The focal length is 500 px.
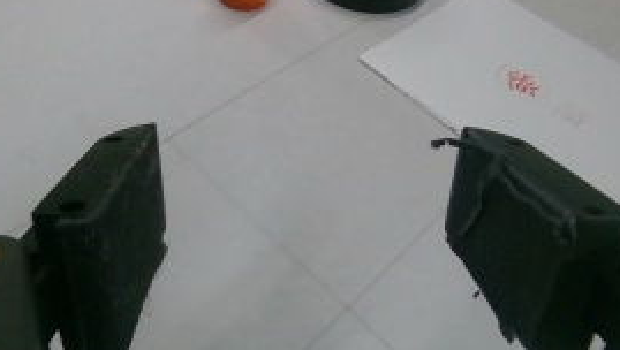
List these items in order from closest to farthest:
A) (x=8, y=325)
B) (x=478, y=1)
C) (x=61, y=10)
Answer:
(x=8, y=325) < (x=61, y=10) < (x=478, y=1)

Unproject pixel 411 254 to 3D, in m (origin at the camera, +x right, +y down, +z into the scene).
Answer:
(0.034, 0.028, 0.174)

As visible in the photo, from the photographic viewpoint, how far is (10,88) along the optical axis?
0.19 meters

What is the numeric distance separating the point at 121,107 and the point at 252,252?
8.1 cm

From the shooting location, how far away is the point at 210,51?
0.22 metres

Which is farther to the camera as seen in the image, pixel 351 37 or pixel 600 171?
pixel 351 37

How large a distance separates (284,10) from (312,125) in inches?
2.97

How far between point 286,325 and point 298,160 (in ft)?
0.22

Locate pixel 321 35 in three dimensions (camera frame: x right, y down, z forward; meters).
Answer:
(0.005, -0.065, 0.240)

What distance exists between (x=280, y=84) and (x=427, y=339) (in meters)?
0.12

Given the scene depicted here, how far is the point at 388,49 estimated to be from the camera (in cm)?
24.1

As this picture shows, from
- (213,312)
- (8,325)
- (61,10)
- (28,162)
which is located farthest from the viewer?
(61,10)

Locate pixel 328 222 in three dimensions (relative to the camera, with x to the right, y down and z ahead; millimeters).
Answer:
(6, 17, 176)

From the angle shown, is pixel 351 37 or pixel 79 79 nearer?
pixel 79 79

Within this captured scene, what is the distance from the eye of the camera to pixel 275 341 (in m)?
0.15

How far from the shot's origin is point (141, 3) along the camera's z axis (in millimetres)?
233

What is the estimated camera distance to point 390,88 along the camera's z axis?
22.5 centimetres

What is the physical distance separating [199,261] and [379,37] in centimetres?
14.5

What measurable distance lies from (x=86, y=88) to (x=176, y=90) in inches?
1.38

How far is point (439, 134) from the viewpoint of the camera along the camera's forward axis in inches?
8.38

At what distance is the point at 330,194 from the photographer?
0.18 metres

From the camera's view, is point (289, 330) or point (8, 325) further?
point (289, 330)

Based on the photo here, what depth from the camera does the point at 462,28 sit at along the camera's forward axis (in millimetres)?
262
